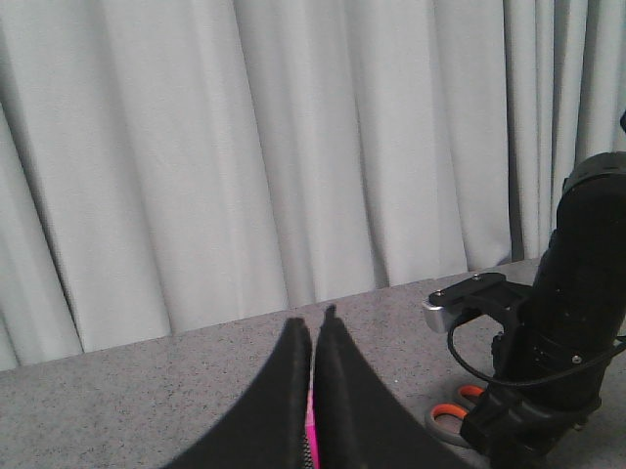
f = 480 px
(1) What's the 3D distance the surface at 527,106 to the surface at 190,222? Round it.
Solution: 52 centimetres
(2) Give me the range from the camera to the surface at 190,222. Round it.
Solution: 62 centimetres
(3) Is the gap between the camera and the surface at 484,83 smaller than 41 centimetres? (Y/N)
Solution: N
